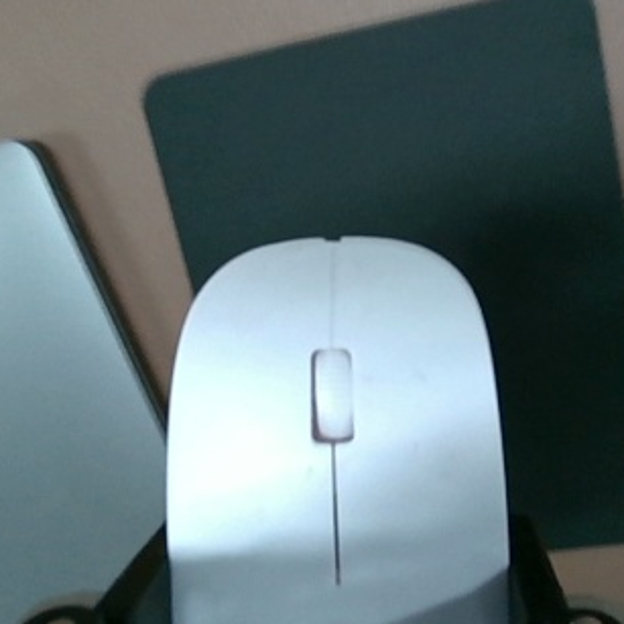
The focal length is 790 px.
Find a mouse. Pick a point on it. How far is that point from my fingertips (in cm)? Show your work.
Where the fingertips would meet: pixel (349, 550), depth ≈ 16.4 cm
Mouse: pixel (340, 543), depth ≈ 14.1 cm
Forward = object depth - fingertip depth = 14.1 - 16.4 = -2.3 cm
Right of the fingertips ≈ 0.0 cm
Down from the fingertips ≈ -1.0 cm
Distance = sqrt(forward^2 + right^2 + down^2) = sqrt((-2.3)^2 + 0.0^2 + (-1.0)^2) = 2.5 cm
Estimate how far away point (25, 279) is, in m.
0.29
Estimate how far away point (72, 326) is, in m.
0.30
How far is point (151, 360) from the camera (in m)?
0.31
